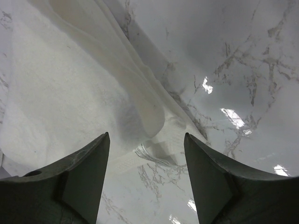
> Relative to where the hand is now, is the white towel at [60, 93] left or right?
left
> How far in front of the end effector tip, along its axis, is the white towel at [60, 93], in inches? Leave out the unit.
3.0
